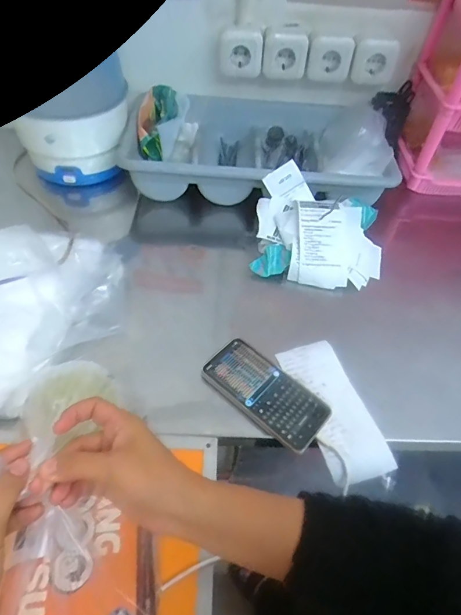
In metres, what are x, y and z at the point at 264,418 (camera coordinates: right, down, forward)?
(0.043, 0.141, 0.534)

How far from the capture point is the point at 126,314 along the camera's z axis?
2.095 feet

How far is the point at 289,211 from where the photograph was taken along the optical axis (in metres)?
0.73

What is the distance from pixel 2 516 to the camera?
274 millimetres

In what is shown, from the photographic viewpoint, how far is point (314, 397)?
0.56 meters

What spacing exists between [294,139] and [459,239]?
0.44m

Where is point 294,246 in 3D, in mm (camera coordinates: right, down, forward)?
(107, -102, 698)

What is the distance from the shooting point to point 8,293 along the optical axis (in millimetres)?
540

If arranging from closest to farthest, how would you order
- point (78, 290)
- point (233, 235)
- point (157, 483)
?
point (157, 483) < point (78, 290) < point (233, 235)

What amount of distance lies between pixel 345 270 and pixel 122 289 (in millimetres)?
364

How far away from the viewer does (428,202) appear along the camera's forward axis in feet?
2.99

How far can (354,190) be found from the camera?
759 millimetres

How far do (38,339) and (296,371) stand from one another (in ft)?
1.16

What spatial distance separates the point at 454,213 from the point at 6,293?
934mm

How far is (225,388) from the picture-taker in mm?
560

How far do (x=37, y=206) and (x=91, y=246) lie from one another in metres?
0.24

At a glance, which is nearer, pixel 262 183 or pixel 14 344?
pixel 14 344

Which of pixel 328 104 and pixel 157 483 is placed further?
pixel 328 104

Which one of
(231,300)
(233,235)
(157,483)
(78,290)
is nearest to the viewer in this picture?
(157,483)

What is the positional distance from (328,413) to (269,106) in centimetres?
67.0

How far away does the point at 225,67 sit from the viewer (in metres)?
0.81

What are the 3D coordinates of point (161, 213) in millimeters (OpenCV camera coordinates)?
(-139, -191, 846)

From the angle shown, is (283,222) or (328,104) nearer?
(283,222)
